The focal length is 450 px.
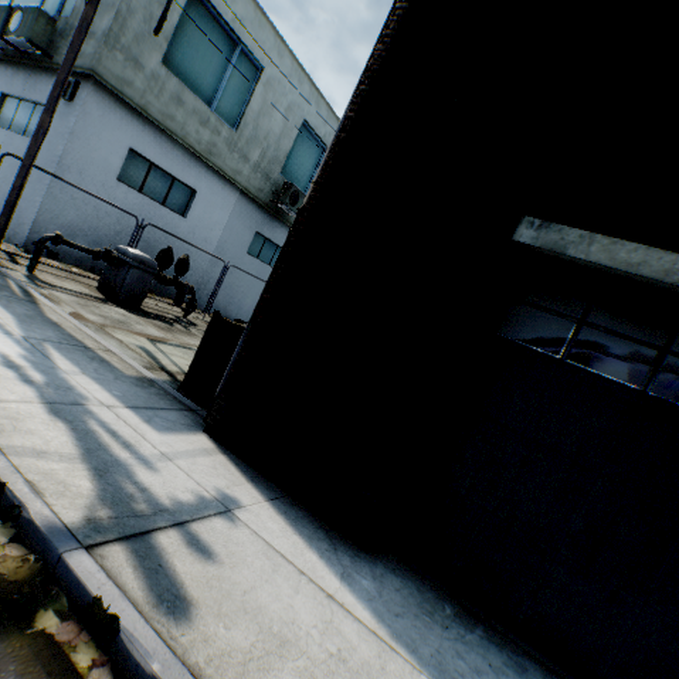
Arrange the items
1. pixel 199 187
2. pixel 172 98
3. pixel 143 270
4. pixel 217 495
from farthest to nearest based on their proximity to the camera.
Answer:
1. pixel 199 187
2. pixel 172 98
3. pixel 143 270
4. pixel 217 495

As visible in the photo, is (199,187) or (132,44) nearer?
(132,44)

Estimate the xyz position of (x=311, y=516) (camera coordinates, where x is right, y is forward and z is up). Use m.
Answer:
(-0.29, 4.31, -1.70)

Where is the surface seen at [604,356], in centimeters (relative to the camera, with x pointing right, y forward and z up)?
(224, 409, -15)

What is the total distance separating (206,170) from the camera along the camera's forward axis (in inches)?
608

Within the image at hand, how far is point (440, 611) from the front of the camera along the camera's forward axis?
3.75m

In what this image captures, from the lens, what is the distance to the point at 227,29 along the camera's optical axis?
14065 millimetres

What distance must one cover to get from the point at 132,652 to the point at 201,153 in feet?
50.4

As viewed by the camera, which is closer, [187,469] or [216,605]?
[216,605]

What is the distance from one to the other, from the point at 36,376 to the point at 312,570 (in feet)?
11.0

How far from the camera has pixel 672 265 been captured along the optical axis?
3.55m

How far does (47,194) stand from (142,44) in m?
4.81

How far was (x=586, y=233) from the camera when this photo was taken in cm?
382

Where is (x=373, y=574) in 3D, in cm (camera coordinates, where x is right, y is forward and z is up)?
(26, 381, -197)

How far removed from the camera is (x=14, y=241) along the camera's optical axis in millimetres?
11656

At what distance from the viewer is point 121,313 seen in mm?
9614

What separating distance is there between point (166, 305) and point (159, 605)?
44.1ft

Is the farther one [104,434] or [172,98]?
[172,98]

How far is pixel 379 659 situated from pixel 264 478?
2188 millimetres

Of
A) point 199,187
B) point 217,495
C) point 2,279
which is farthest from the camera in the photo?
point 199,187

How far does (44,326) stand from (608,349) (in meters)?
6.80

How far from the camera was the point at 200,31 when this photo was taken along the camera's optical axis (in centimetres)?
1341

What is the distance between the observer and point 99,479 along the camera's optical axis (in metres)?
3.18
